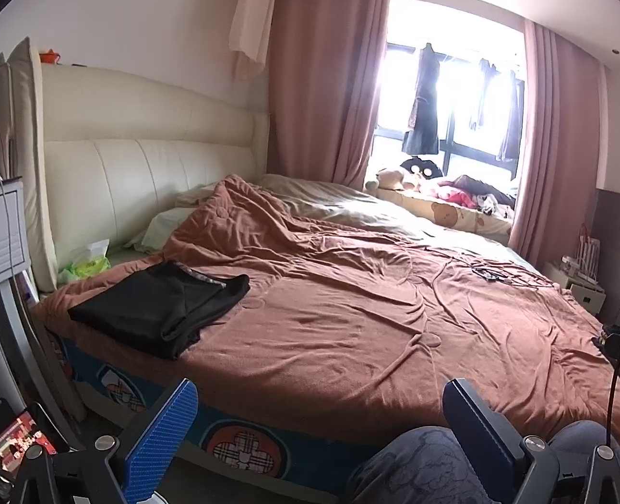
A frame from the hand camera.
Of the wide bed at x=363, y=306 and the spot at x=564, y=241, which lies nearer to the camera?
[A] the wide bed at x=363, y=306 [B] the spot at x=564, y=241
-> [A] the wide bed at x=363, y=306
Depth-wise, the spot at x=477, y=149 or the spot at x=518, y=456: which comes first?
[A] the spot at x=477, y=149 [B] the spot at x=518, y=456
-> [B] the spot at x=518, y=456
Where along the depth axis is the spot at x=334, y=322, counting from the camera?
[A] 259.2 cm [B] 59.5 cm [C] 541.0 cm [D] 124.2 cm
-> [B] 59.5 cm
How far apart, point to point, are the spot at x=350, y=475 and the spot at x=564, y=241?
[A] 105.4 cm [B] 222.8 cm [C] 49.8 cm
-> [B] 222.8 cm
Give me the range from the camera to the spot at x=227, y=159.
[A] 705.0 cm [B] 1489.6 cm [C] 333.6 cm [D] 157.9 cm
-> [D] 157.9 cm
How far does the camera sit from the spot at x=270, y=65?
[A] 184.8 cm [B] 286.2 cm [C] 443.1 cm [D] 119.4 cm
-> [A] 184.8 cm
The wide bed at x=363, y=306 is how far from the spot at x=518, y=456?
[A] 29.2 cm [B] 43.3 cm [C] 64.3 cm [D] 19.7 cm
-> [C] 64.3 cm
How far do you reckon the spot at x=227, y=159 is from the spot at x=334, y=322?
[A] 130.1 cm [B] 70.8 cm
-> [A] 130.1 cm
